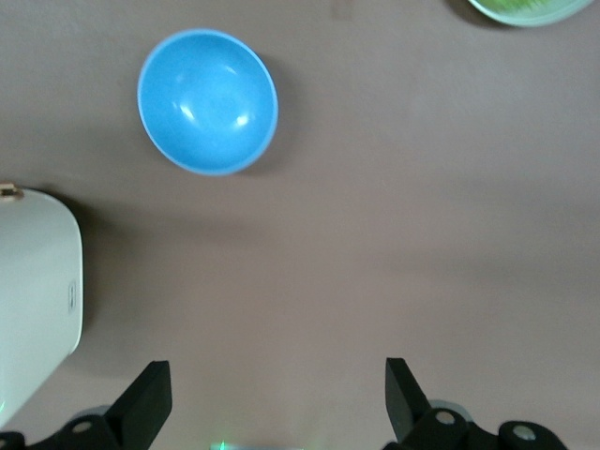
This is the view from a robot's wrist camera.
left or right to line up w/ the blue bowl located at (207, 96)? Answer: Left
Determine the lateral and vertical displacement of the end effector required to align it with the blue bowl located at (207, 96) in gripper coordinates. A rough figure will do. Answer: 9 centimetres to the left, 19 centimetres up
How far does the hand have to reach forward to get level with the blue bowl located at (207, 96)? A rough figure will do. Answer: Roughly 25 centimetres
